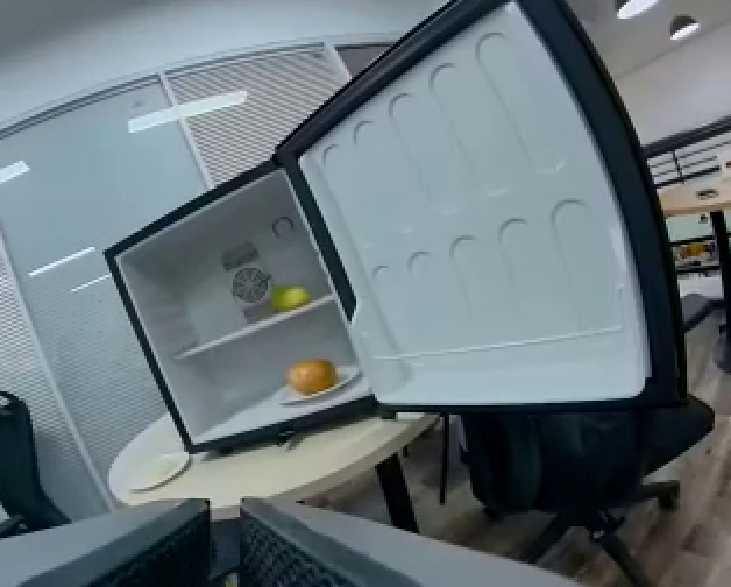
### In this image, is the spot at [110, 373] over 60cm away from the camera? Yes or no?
yes

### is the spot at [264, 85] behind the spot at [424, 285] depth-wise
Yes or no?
yes

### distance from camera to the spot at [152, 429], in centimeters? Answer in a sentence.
I'd estimate 89.1cm.

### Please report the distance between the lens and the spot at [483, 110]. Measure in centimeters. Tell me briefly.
37.2cm from the camera.

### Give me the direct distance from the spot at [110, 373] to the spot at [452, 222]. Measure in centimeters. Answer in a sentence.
My estimate is 155.2cm.

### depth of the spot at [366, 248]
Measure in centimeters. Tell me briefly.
Roughly 51.1cm.

